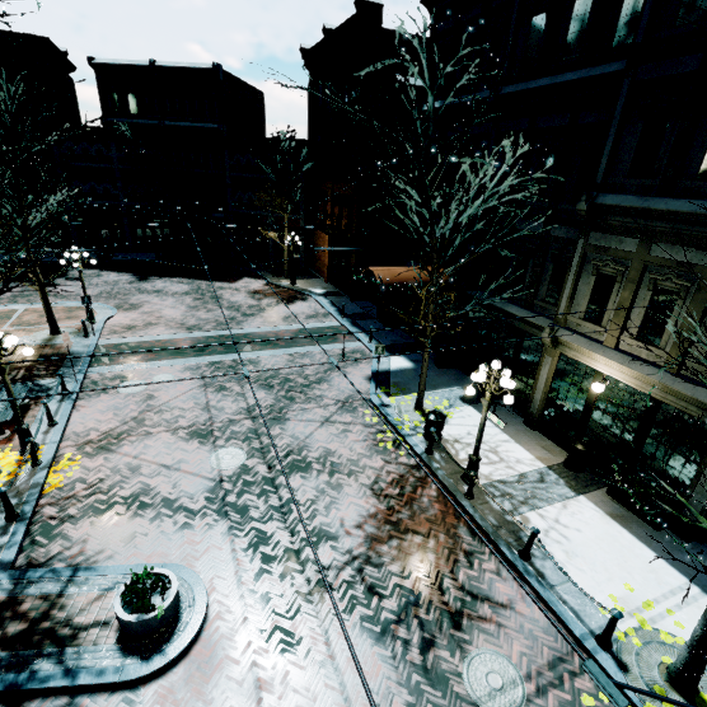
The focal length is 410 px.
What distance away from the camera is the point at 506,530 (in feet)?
31.6

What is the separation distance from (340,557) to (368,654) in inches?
81.6

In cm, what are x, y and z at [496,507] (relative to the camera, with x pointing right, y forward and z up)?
(369, 1031, -400)

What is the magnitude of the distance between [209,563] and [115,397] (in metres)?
8.56

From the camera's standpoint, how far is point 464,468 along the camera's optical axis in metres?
10.7

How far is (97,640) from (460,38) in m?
21.2

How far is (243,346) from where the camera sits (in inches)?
761

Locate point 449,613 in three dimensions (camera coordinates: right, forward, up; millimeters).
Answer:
(1890, 7798, -5129)

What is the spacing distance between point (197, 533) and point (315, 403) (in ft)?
21.2

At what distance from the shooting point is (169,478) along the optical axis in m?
10.8

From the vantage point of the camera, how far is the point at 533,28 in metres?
13.0

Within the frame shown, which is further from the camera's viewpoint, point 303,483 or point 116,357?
point 116,357

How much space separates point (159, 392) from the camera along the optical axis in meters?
15.0

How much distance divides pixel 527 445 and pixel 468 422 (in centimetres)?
200

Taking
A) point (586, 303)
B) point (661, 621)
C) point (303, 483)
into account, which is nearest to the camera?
point (661, 621)

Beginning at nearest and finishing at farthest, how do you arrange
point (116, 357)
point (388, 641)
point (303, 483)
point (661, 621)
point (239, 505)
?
point (388, 641), point (661, 621), point (239, 505), point (303, 483), point (116, 357)

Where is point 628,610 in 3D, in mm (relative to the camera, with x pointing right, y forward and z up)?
(5499, 7887, -5157)

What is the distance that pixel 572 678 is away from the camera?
6.83 metres

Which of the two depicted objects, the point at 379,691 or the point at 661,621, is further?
the point at 661,621

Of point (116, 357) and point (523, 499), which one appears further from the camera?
point (116, 357)

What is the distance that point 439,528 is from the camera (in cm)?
977

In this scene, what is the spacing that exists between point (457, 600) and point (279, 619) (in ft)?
11.6

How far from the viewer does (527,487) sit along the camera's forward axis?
11.1 metres
